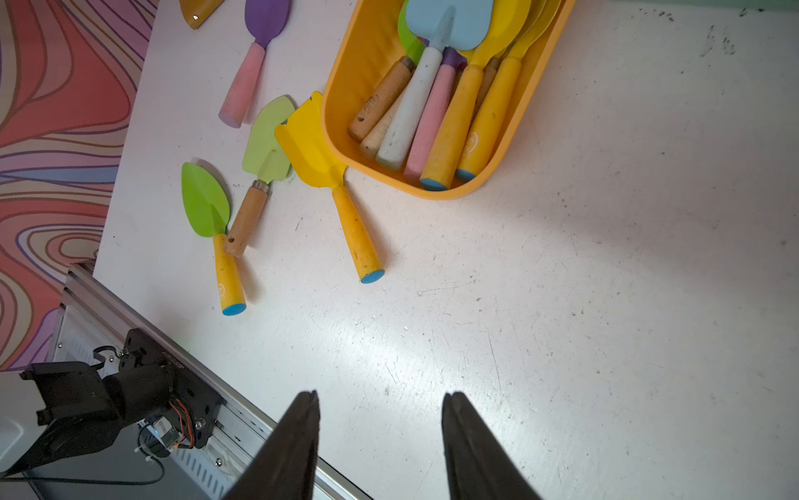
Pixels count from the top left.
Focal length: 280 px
> In 3D, how far are the fingertips from the shovel at pixel 317,167?
0.284m
